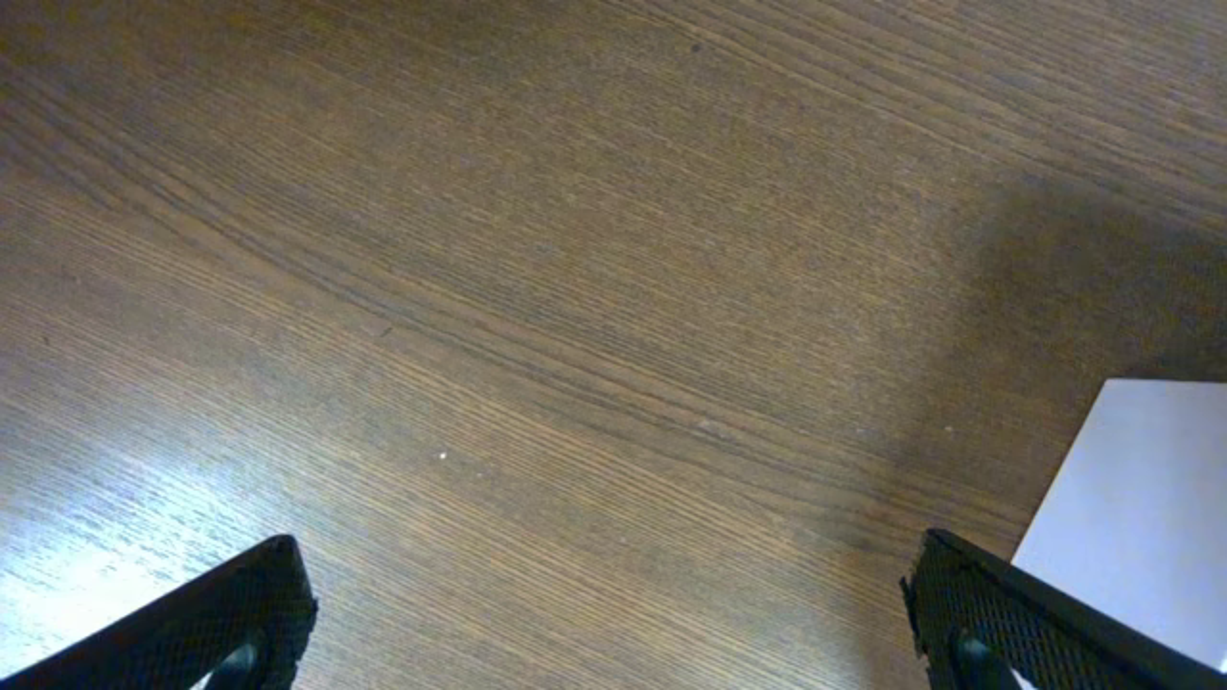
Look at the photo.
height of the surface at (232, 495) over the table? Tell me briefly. Relative to the table, the height of the surface at (232, 495) is 0.0 inches.
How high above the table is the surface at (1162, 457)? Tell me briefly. The surface at (1162, 457) is 1.8 inches above the table.
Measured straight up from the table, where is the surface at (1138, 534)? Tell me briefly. The surface at (1138, 534) is 2.0 inches above the table.
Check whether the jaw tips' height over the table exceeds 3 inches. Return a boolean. True.
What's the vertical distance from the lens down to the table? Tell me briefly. The camera is 10.5 inches above the table.
